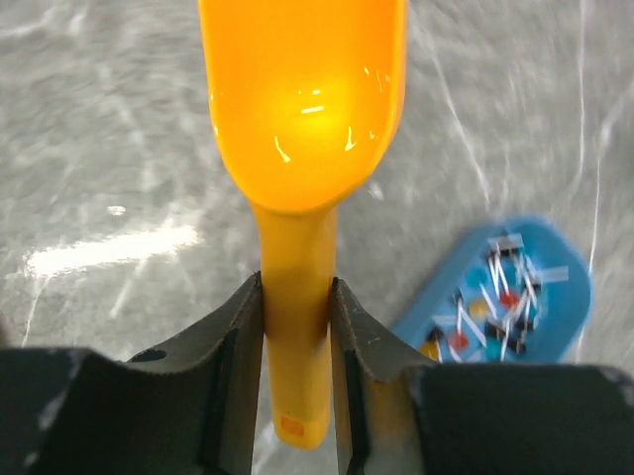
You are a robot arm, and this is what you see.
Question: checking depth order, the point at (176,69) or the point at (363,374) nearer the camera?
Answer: point at (363,374)

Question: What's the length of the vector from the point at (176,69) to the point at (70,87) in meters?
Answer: 0.065

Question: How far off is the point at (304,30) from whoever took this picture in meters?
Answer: 0.101

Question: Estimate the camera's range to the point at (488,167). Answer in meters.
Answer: 0.315

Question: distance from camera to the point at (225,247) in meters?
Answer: 0.260

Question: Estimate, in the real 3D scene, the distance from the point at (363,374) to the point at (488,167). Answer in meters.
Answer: 0.295

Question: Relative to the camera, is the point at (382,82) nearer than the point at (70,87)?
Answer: Yes

